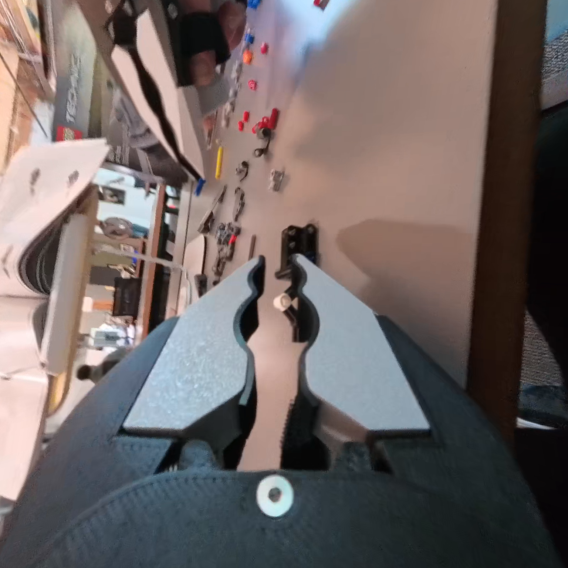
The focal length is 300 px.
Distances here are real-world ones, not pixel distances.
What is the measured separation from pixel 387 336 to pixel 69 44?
30.97 inches

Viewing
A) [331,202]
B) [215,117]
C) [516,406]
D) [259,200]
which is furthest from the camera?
[215,117]

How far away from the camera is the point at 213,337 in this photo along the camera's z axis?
0.085 m

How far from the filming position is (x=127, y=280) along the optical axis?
3093 millimetres

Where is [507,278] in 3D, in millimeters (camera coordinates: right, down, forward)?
(69, -2, 94)

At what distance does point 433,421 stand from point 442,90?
0.381 feet

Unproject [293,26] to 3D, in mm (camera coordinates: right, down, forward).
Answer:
(7, -209, 247)

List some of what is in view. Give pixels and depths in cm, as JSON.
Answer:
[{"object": "grey table", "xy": [384, 164], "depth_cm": 13.7}, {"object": "black brick assembly", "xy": [299, 241], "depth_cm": 18.0}, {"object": "instruction booklet", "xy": [19, 241], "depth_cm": 36.5}, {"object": "white pin", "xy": [283, 301], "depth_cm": 17.4}]

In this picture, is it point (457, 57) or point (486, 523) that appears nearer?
point (486, 523)

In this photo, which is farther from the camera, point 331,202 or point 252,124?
point 252,124

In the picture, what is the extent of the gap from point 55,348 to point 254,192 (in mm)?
320

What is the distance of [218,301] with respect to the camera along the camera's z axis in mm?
101

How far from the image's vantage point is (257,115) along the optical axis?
304 millimetres

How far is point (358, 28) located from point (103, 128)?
2.043 ft

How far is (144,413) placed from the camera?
6.5 cm

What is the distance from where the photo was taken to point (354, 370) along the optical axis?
7.6 cm

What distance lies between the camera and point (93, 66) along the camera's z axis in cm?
57.7

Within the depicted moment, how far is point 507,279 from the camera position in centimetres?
9.4
